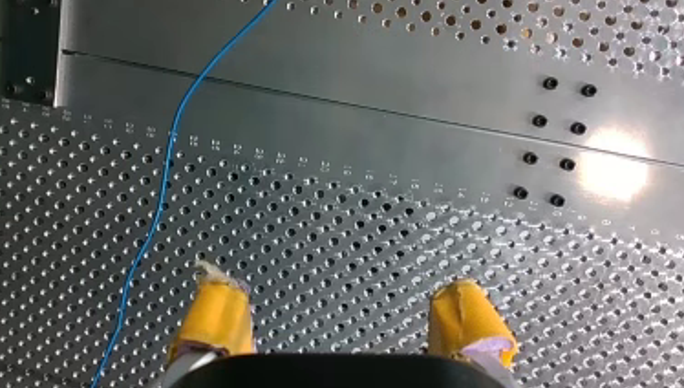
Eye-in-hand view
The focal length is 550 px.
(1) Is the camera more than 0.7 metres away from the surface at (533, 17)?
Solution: no
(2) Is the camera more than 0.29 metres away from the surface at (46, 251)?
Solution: yes
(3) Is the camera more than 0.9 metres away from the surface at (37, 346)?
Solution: no
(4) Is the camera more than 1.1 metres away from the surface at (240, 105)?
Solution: no
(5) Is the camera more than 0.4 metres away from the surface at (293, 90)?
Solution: yes
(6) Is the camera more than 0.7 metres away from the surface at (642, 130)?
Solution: no
